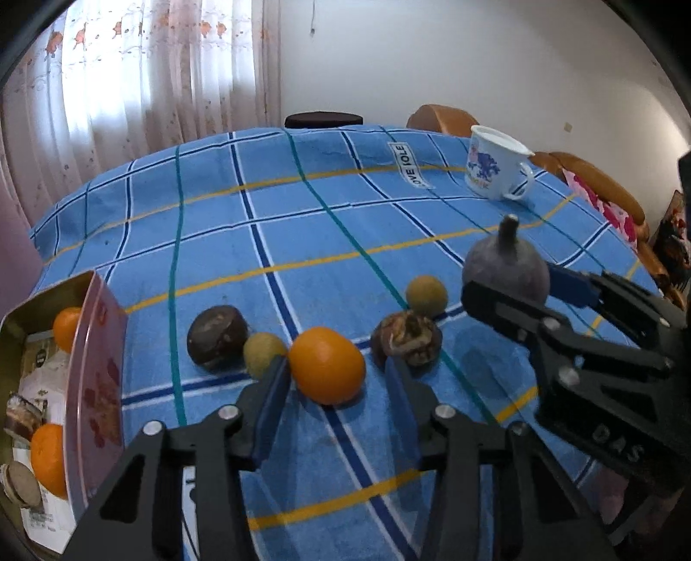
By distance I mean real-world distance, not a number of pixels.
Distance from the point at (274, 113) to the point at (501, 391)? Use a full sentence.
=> The vector from the point at (501, 391) to the point at (274, 113) has a length of 244.5 cm.
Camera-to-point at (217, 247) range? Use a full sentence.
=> From the look of it, the point at (217, 247) is 21.2 cm from the camera.
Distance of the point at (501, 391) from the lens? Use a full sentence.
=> Along the camera's viewing axis, the point at (501, 391) is 13.1 cm out.
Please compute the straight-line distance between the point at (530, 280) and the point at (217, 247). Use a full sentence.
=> A string stretched from the point at (530, 280) to the point at (217, 247) would measure 22.8 cm.
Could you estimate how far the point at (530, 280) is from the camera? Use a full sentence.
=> From the lens, the point at (530, 280) is about 9.6 cm away.
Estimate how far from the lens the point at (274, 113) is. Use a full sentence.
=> The distance from the camera to the point at (274, 113) is 183.8 cm.
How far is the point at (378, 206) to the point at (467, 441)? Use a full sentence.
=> distance from the point at (378, 206) to the point at (467, 441) is roughly 25.3 cm
